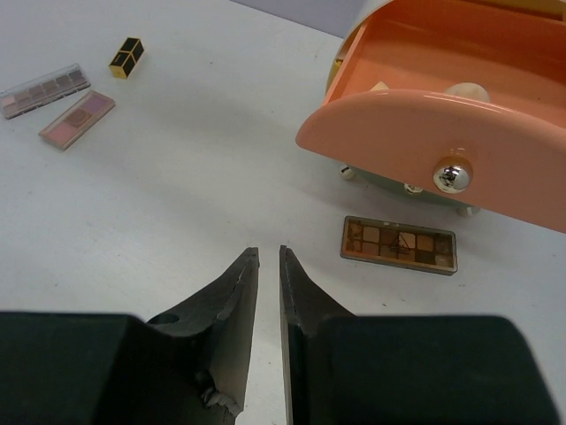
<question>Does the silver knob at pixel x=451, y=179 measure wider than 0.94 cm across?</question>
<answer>yes</answer>
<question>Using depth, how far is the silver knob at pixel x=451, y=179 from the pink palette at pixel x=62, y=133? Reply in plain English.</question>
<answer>Straight-line distance, the silver knob at pixel x=451, y=179 to the pink palette at pixel x=62, y=133: 51.0 cm.</answer>
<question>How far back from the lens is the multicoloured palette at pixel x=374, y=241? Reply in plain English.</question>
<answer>The range from the camera to the multicoloured palette at pixel x=374, y=241 is 40.3 cm.</answer>
